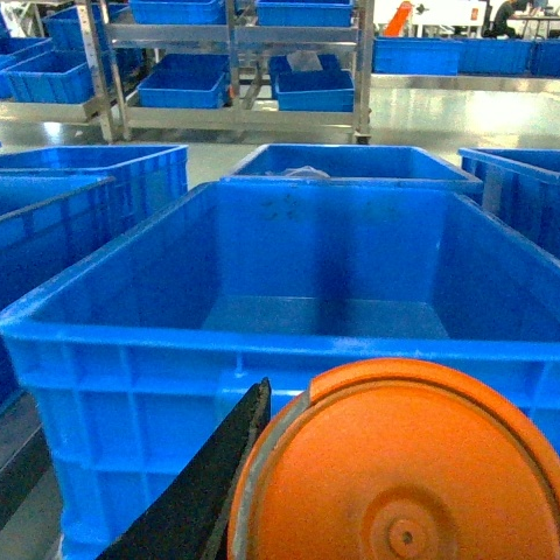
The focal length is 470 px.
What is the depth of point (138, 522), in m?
0.062
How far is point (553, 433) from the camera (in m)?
0.227
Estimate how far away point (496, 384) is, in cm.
21.4
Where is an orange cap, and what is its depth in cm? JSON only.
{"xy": [410, 468], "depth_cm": 6.2}
